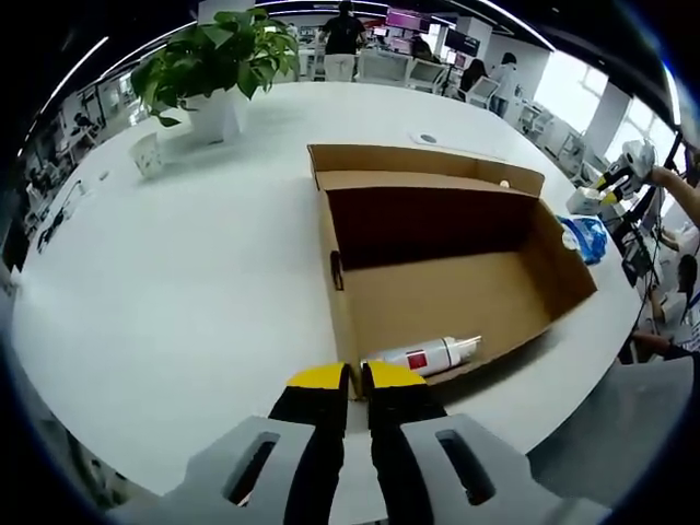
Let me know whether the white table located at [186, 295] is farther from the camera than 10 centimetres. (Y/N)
Y
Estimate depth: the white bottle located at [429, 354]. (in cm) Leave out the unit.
17
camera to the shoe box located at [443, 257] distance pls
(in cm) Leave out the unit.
27
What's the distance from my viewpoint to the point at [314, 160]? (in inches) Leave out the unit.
12
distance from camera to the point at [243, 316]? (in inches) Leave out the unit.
8
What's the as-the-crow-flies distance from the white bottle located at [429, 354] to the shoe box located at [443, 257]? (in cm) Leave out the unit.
13
